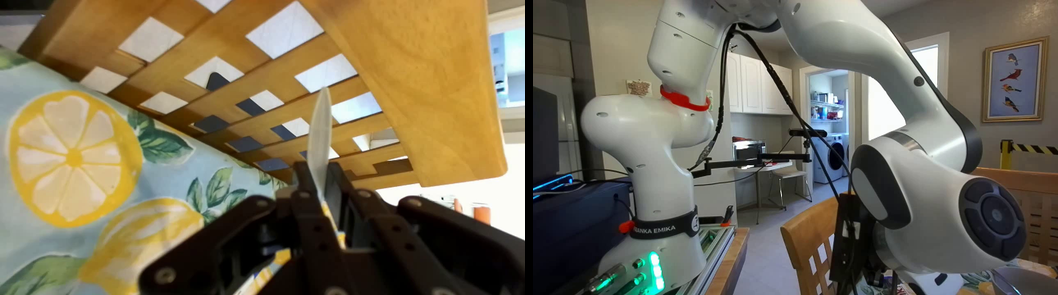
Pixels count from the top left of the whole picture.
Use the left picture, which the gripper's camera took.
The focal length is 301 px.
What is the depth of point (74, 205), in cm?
17.6
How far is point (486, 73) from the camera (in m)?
0.225
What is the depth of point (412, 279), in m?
0.074
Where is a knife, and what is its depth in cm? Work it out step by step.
Position in the image: (321, 131)
Endpoints: (307, 143), (330, 144)
Size in pixels = √((330 - 307)² + (144 - 143)²) = 23 px
Real size ≈ 1.3 cm
Depth = focal length · real size / size in pixels = 301 · 1.3 / 23 = 17.0 cm
